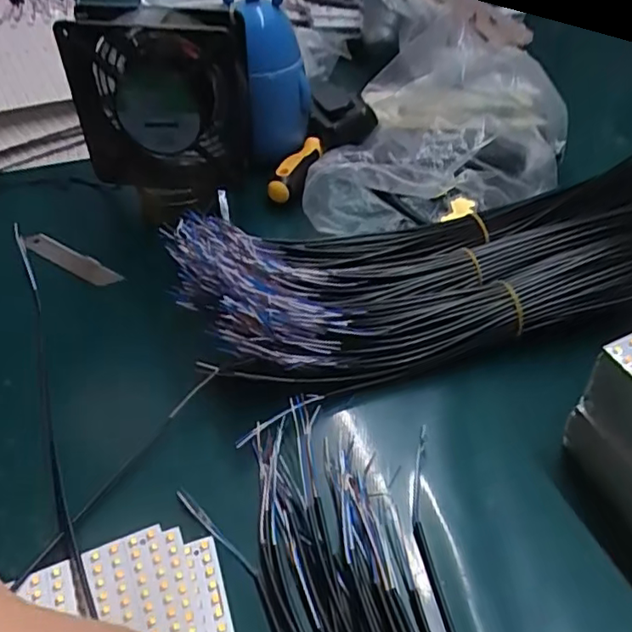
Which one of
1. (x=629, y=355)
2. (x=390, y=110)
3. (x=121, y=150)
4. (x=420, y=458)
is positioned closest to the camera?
(x=629, y=355)

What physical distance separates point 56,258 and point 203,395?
8.00 inches

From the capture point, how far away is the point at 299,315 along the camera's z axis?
1.112 ft

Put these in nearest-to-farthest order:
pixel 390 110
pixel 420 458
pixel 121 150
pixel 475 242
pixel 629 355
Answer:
1. pixel 629 355
2. pixel 420 458
3. pixel 475 242
4. pixel 121 150
5. pixel 390 110

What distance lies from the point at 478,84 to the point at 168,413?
1.140 feet

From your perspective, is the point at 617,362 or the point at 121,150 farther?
the point at 121,150

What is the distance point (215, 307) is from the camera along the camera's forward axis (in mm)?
341

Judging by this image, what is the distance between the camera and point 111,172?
0.515 meters

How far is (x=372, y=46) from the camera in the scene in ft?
1.962

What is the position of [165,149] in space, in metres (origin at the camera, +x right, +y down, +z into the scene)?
(-0.113, -0.125, 0.441)

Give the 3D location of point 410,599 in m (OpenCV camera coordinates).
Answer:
(0.044, 0.131, 0.271)

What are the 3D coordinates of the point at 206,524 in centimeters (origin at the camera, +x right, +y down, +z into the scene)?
(-5.5, 10.6, 29.7)

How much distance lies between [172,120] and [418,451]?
0.279 metres

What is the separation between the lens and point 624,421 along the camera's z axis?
0.272 metres

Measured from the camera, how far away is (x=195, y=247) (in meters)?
0.353

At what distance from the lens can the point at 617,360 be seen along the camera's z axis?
26.9 cm

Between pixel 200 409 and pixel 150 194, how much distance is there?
8.00 inches

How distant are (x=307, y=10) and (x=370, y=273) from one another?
17.72 inches

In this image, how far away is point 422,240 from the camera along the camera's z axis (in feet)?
1.329

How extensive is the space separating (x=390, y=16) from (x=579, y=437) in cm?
45.5

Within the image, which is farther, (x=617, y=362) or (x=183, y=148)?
(x=183, y=148)

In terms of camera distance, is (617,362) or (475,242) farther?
(475,242)

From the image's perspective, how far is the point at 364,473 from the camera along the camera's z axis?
1.031 feet
